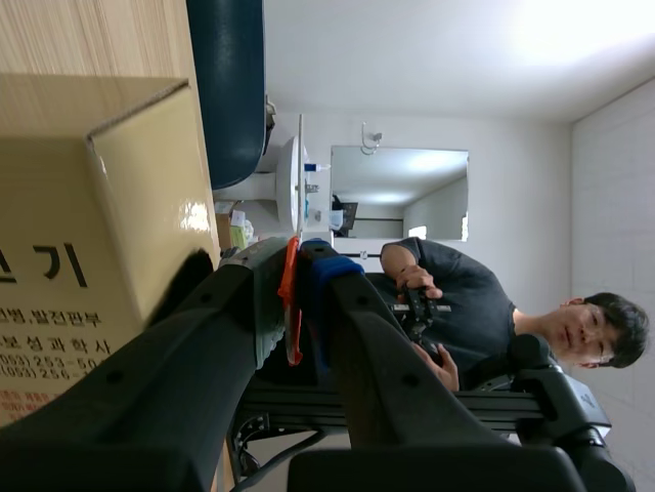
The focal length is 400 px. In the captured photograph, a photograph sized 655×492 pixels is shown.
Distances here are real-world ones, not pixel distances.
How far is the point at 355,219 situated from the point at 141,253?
2.713m

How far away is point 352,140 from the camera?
2.616 meters

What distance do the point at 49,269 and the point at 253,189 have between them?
2286 millimetres

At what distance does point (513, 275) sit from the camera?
2.571 meters

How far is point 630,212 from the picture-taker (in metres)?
2.081

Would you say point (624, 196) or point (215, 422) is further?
point (624, 196)

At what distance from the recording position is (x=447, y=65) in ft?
6.501

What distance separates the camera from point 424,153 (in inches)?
102.77

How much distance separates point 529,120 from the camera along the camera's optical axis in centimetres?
258.7

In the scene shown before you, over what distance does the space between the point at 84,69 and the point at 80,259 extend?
20.4 cm

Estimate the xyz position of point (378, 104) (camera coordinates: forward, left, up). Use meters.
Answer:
(2.470, -0.276, 0.860)

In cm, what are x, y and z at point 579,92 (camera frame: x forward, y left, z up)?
(217.0, -135.1, 82.6)

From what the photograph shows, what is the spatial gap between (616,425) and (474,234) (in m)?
1.300

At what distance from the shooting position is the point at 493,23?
1630mm

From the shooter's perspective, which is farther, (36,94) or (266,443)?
(266,443)

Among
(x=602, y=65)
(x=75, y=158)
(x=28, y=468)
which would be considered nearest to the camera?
(x=28, y=468)

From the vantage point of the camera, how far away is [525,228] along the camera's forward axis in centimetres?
257.9

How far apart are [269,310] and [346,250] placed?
2.508 meters

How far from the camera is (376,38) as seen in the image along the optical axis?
1.793 meters

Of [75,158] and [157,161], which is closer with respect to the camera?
[75,158]

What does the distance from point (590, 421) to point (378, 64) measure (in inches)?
70.47

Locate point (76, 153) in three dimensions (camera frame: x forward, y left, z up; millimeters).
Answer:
(127, 83, 29)

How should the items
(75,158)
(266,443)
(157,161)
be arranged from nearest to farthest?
1. (75,158)
2. (157,161)
3. (266,443)
